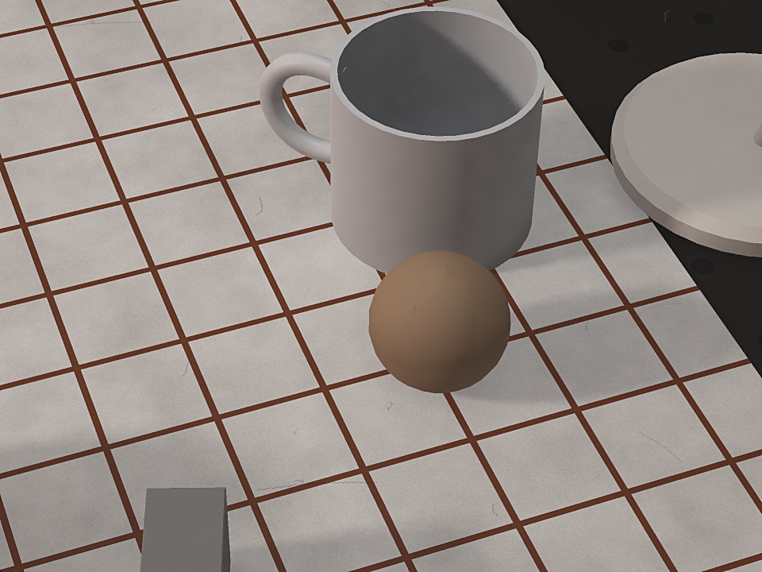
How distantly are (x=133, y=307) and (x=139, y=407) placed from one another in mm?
56

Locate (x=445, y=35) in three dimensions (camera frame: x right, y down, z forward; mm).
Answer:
(28, -109, 859)

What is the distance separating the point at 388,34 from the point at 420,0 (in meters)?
0.140

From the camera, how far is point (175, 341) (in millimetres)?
817

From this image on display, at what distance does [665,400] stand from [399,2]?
286 millimetres

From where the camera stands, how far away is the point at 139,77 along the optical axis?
940 mm

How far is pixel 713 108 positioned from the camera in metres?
0.901

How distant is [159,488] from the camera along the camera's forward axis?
705mm

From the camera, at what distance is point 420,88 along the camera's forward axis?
0.880 meters

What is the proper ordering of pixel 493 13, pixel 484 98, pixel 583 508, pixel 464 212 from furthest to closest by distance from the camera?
1. pixel 493 13
2. pixel 484 98
3. pixel 464 212
4. pixel 583 508

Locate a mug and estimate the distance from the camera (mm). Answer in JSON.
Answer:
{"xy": [429, 95], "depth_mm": 883}

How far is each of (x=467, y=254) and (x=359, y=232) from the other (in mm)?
47

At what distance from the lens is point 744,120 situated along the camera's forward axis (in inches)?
35.26

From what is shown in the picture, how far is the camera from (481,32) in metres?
0.852

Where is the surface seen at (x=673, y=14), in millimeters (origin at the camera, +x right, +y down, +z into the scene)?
(146, -135, 985)

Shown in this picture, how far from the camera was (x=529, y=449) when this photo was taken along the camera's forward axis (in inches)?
30.60

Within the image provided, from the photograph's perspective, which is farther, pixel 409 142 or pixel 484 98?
pixel 484 98

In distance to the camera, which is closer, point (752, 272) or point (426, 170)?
point (426, 170)
